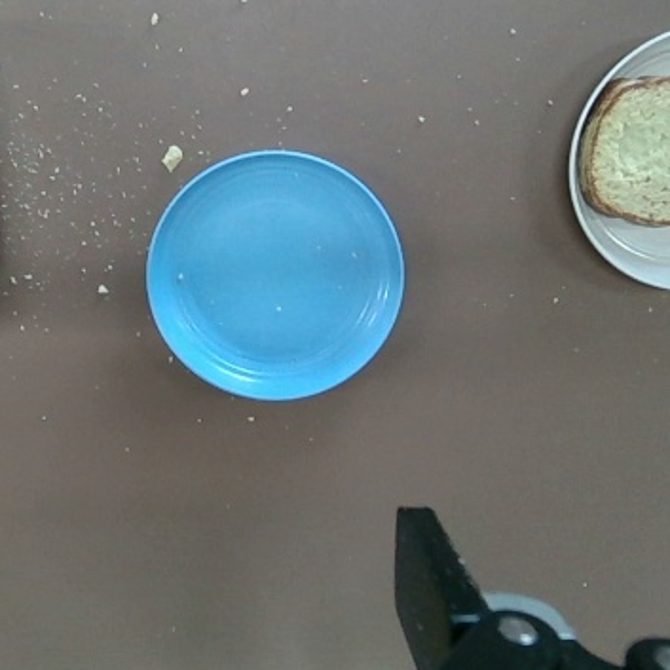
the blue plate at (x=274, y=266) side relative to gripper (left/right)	right
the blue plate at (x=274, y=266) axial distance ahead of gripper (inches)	16.7
